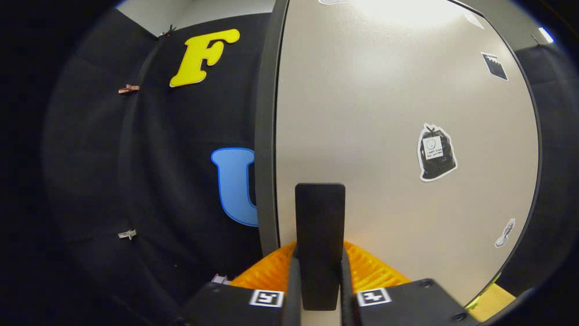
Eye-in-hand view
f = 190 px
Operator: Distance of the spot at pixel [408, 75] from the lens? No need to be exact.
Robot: It's about 14cm away.
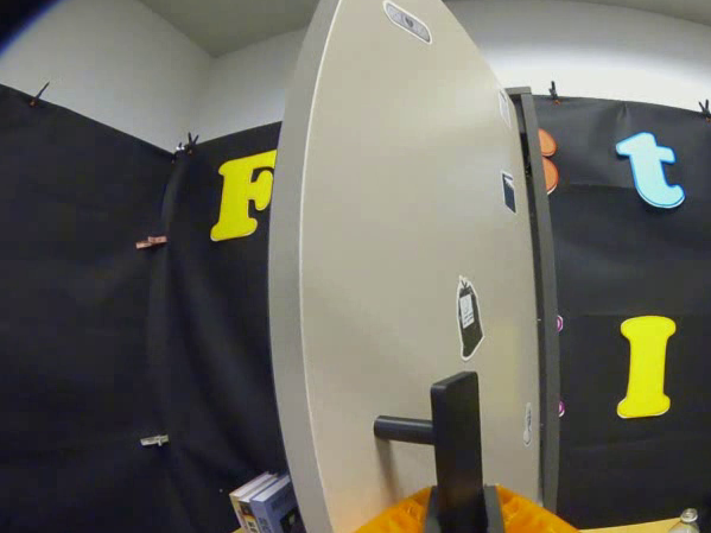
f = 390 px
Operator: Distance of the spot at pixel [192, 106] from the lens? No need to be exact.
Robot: It's about 146cm away.
